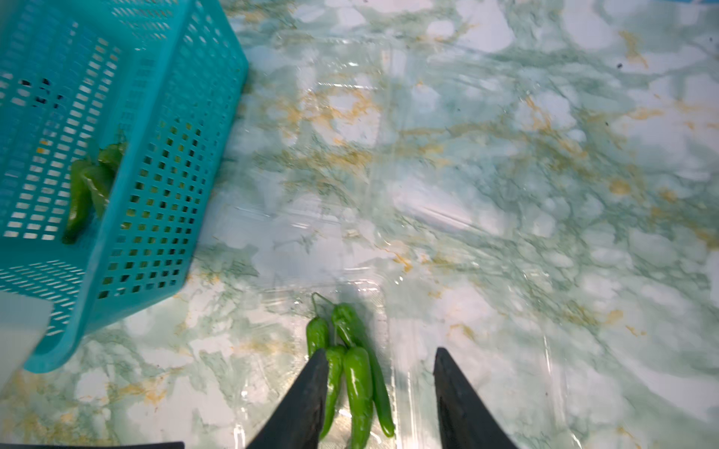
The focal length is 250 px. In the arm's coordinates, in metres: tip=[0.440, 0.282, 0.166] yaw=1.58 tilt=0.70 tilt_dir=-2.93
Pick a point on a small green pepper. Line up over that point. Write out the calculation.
Small green pepper: pixel (81, 201)
Spot straight below the gripper: (397, 314)
Offset right in the image ≈ -0.377 m
Offset up in the image ≈ 0.111 m
Image right, in the arm's axes = (cos(yaw), sin(yaw)) = (cos(1.58), sin(1.58)) = (-0.009, 1.000)
Image up, in the arm's axes = (-sin(yaw), cos(yaw)) = (-1.000, -0.009)
Move = offset right · image right + offset up · image up = -0.377 · (-0.009, 1.000) + 0.111 · (-1.000, -0.009) = (-0.108, -0.378) m
Goal = tip + move = (0.440, 0.282) + (-0.108, -0.378) = (0.332, -0.096) m
Distance to move = √((-0.108)² + (-0.378)²) = 0.393 m
Already lined up (within 0.02 m)? 0.393 ≥ 0.02, so no
